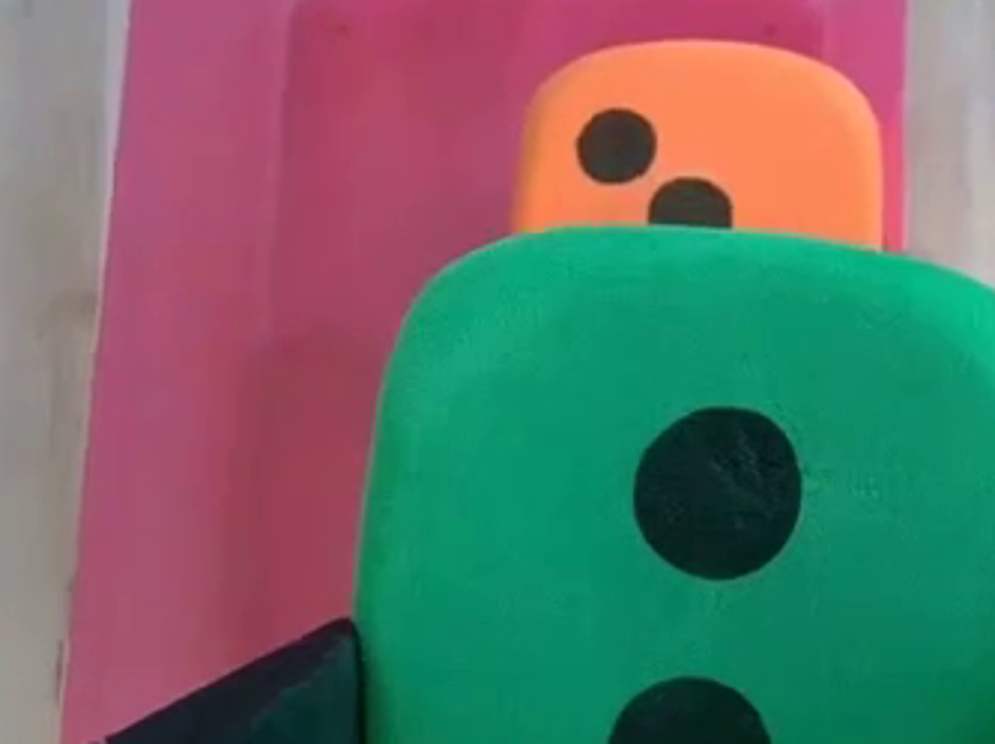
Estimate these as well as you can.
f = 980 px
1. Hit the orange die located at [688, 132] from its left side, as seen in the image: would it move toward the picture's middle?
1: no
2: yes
1: no
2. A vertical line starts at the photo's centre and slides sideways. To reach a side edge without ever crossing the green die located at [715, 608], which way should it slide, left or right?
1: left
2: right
1: left
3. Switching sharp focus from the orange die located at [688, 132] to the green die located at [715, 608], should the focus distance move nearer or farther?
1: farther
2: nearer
2: nearer
